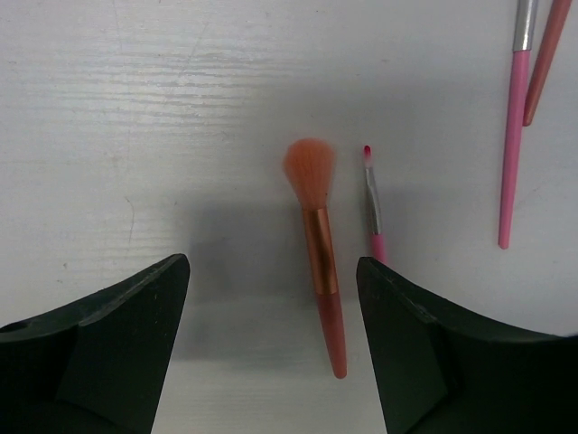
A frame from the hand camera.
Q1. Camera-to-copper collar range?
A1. about 0.154 meters

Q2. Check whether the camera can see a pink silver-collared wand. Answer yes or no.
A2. yes

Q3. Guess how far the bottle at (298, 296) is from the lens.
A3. I don't see the bottle anywhere in the frame.

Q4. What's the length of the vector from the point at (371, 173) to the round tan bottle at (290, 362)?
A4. No round tan bottle in view, so I can't say.

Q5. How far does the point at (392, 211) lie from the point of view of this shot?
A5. about 0.156 meters

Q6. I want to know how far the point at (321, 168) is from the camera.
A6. about 0.144 meters

